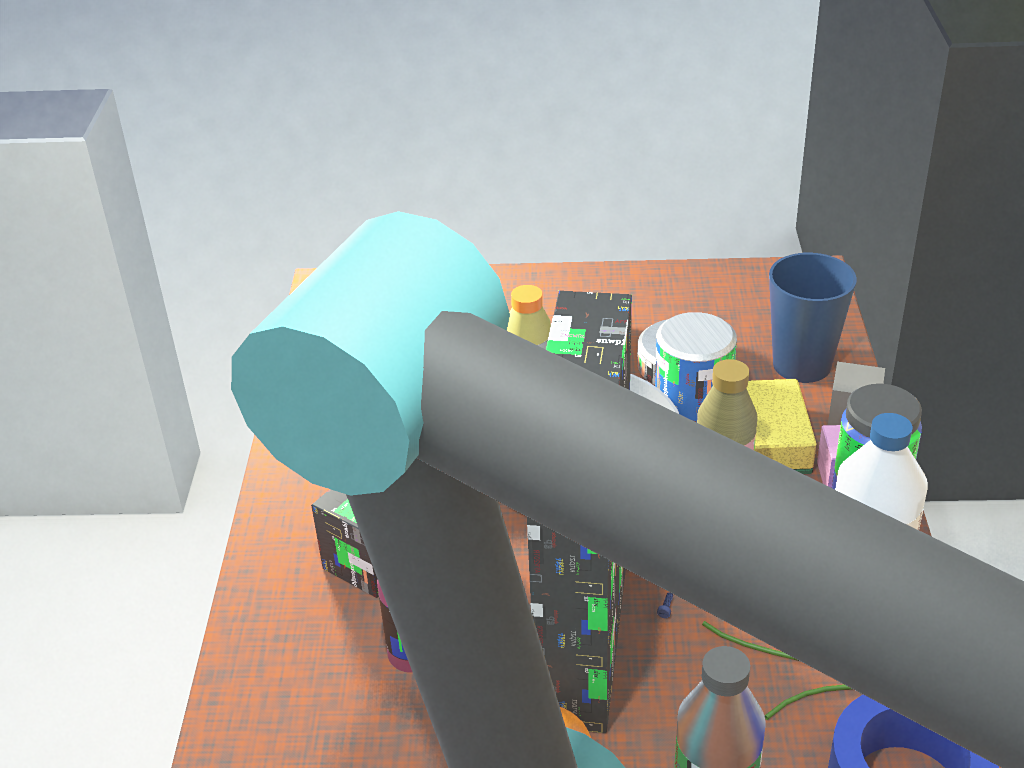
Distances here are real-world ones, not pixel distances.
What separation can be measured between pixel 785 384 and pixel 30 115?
1.185m

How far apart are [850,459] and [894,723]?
20.3cm

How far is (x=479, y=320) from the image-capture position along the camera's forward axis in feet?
2.084

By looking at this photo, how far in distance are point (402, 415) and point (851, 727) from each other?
542 mm

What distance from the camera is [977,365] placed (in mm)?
2078

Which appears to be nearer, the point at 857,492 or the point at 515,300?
the point at 857,492

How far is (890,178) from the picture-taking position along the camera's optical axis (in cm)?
208.1

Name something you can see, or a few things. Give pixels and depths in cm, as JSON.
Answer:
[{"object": "sponge", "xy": [783, 424], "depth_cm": 126.8}, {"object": "cup", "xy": [806, 319], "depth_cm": 131.4}]

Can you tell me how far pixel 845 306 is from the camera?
1.317 metres

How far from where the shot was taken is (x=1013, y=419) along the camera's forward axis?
214.3cm

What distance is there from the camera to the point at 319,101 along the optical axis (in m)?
3.483

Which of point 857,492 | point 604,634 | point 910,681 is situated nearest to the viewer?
point 910,681

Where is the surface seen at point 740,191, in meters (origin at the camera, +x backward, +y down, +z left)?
(-3.057, -0.432, -0.513)

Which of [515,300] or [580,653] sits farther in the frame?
[515,300]

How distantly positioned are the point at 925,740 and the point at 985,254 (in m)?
1.104

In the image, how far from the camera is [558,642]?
990mm

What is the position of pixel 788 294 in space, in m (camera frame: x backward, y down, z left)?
(-1.305, -0.086, -0.265)

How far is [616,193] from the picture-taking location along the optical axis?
3071 mm
